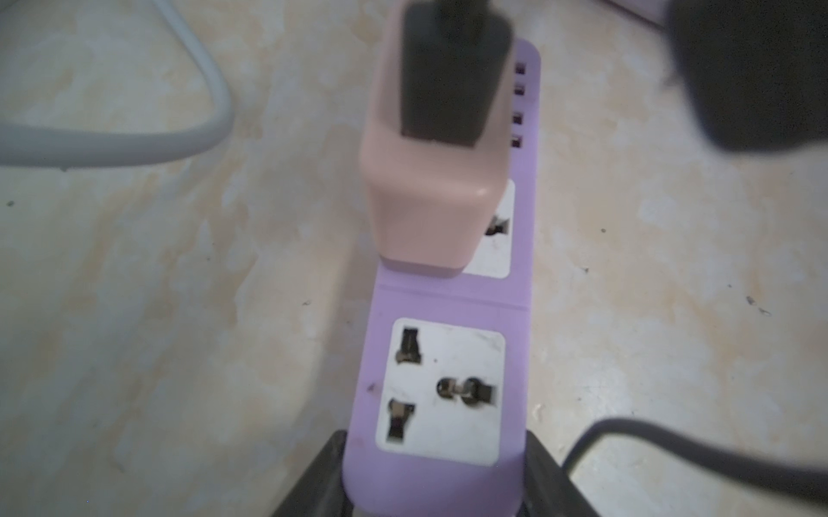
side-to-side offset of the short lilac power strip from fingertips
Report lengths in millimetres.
Something like 4 mm left.
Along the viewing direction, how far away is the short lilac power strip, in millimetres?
Around 68 mm.
